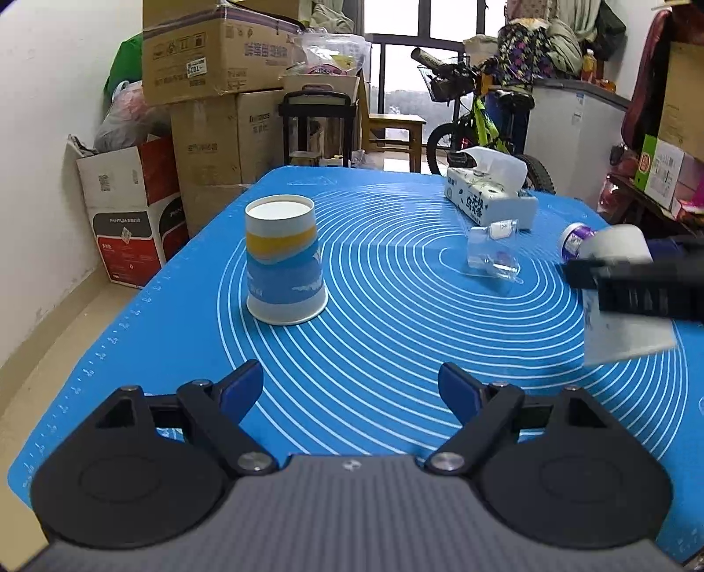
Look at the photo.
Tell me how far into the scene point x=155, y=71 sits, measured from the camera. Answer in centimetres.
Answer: About 57.0 cm
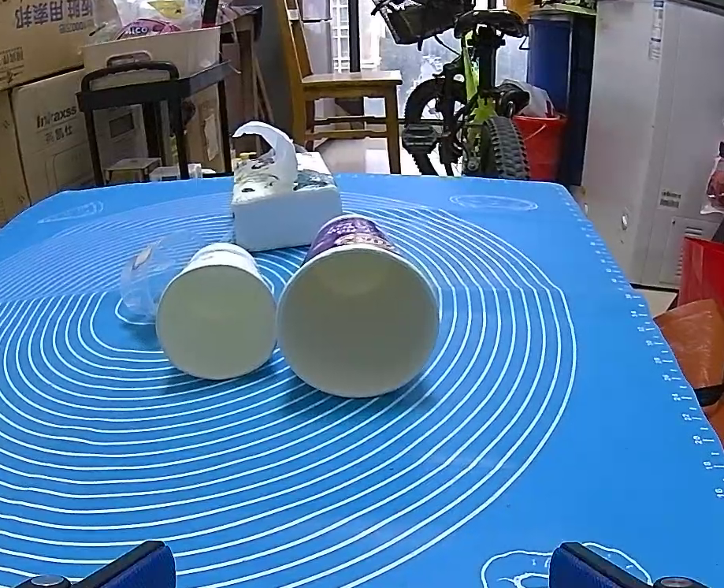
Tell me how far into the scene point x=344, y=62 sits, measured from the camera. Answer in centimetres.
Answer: About 303.4 cm
